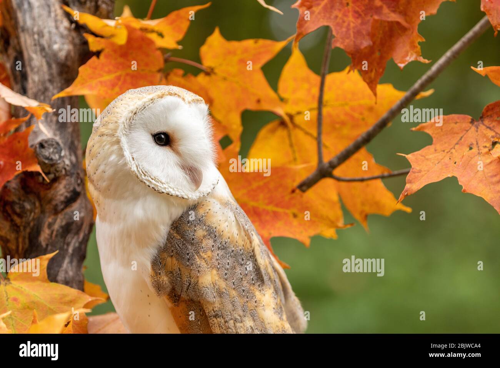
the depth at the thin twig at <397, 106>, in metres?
0.500 m.
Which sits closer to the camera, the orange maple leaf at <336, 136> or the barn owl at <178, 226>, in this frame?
The barn owl.
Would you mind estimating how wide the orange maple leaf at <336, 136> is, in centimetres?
14.2 cm.
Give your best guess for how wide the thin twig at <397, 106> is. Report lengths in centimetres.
0.6 cm.
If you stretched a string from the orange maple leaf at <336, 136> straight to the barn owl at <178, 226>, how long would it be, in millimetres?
169 mm.
